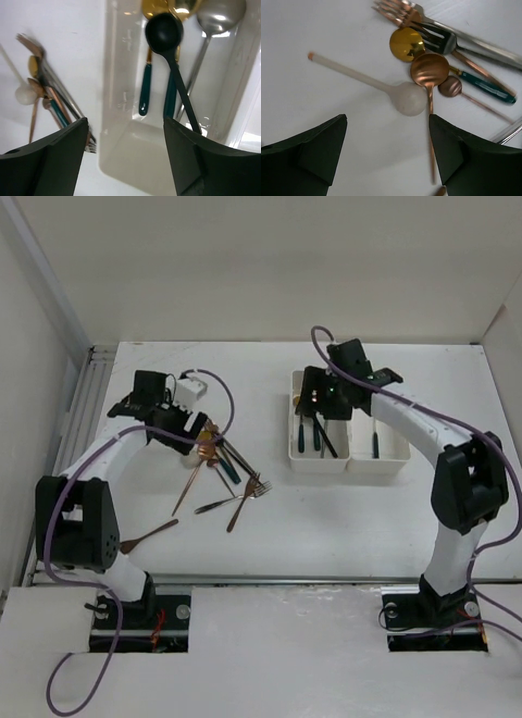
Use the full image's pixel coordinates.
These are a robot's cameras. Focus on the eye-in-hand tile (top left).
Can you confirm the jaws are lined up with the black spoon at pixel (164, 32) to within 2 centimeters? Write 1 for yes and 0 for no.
0
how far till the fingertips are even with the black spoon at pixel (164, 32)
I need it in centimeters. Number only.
9.9
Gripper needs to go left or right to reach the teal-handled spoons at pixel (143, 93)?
right
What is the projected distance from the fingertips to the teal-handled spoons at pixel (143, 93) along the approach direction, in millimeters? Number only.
86
